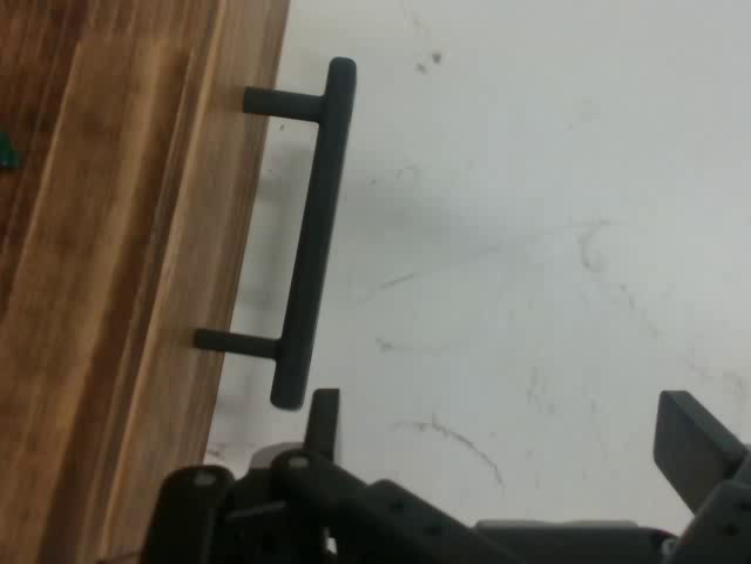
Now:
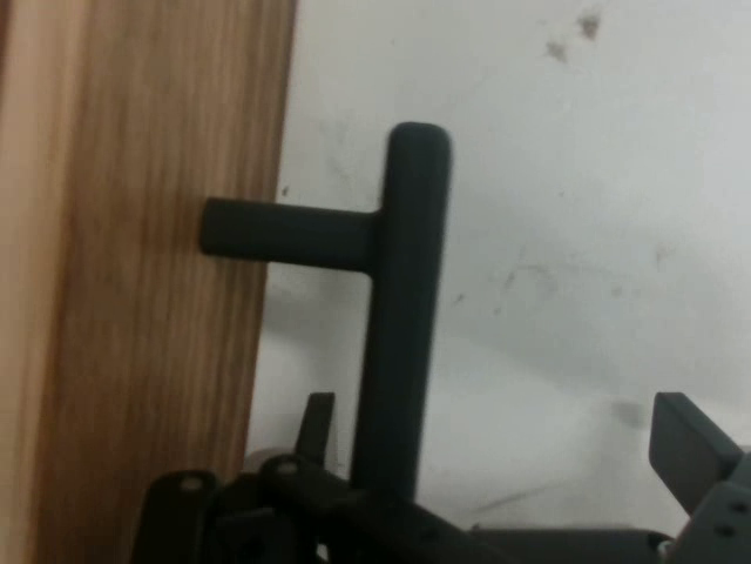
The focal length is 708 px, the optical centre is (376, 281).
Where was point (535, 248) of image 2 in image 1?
[412, 158]
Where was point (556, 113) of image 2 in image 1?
[422, 96]
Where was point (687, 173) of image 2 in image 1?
[483, 126]
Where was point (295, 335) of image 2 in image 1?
[285, 200]
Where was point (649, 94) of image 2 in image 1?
[466, 90]
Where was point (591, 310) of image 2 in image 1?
[439, 188]
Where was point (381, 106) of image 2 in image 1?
hidden
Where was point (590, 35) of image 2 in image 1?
[438, 63]
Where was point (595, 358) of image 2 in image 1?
[441, 211]
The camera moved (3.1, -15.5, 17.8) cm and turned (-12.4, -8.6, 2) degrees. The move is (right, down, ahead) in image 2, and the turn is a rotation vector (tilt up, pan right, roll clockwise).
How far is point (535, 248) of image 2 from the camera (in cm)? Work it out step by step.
Same point in image 1: (412, 158)
Lens distortion: small
With the camera's turn undone = (412, 158) rotated by (12.4, 8.6, -2) degrees = (519, -16)
Parallax in y = -16 − 248 = -264 px
Pixels from centre = -16 − 281 = -297 px
Depth = (focal length × move down − pixels from centre × move ahead) ÷ parallax = (708 × (-15.5) − (-297) × 17.8) ÷ (-264) = (-10974 − (-5286.6)) ÷ (-264) = -5687.4 ÷ (-264) = 21.5 cm
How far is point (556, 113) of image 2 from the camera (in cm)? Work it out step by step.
Same point in image 1: (422, 96)
Lens distortion: small
With the camera's turn undone = (422, 96) rotated by (12.4, 8.6, -2) degrees = (530, -91)
Parallax in y = -91 − 113 = -204 px
Pixels from centre = -91 − 281 = -372 px
Depth = (focal length × move down − pixels from centre × move ahead) ÷ parallax = (708 × (-15.5) − (-372) × 17.8) ÷ (-204) = (-10974 − (-6621.6)) ÷ (-204) = -4352.4 ÷ (-204) = 21.3 cm
